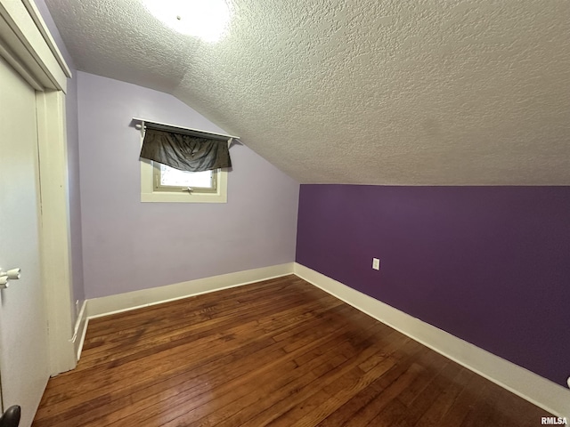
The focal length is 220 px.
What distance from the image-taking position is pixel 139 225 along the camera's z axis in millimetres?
2201

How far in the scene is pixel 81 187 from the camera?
6.26ft

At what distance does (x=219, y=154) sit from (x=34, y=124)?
4.82 ft

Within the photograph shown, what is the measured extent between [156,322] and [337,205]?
7.54ft

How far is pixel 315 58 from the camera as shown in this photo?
1209 mm

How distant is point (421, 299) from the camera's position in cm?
201

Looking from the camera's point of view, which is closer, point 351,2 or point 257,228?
point 351,2

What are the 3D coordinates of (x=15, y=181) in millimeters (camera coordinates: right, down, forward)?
(-1211, -142, 982)

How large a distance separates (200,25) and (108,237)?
194 centimetres

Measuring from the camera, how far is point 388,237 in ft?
7.46

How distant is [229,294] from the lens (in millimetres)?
2617

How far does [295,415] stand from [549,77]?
79.1 inches

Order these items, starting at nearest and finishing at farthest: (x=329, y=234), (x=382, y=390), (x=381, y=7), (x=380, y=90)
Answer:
(x=381, y=7)
(x=380, y=90)
(x=382, y=390)
(x=329, y=234)

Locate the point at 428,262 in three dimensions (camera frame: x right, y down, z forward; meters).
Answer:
(1.30, 0.45, 1.97)

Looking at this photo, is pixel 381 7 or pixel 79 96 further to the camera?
pixel 79 96

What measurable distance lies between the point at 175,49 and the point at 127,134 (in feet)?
3.29

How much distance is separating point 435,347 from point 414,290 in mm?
473

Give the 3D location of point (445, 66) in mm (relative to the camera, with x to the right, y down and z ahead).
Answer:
(729, -668, 991)

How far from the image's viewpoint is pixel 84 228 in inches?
77.0

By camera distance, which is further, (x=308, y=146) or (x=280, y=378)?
(x=308, y=146)

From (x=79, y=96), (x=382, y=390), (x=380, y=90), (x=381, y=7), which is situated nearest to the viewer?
(x=381, y=7)

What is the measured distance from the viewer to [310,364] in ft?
5.34

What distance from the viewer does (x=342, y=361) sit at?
1.67m
